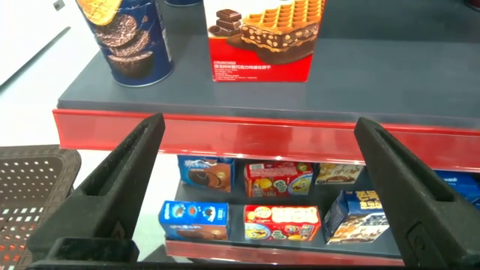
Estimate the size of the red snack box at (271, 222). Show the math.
Physical size ≈ 14.7 cm
Endpoints: (244, 222), (320, 223)
Size in the image = √((320 − 244)² + (223 − 222)²) = 76 px
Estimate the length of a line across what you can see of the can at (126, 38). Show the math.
Physical size ≈ 6.2 cm
Endpoints: (99, 46), (164, 28)
Size in the image = √((164 − 99)² + (46 − 28)²) = 67 px
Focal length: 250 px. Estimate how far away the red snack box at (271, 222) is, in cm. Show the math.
Distance = focal length × physical size ÷ size in the image = 250 × 14.7 ÷ 76 = 48.4 cm
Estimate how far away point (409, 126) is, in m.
0.216
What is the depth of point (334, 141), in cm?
22.4
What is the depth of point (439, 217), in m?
0.073
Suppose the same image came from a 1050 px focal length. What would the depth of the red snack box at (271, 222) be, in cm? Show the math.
Distance = focal length × physical size ÷ size in the image = 1050 × 14.7 ÷ 76 = 203.1 cm
